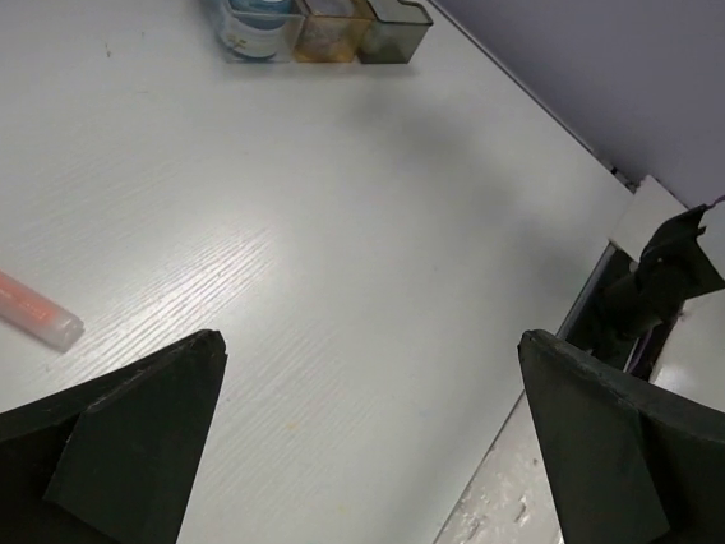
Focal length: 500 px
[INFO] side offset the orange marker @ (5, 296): 246 mm to the left.
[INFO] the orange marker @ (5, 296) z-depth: 323 mm.
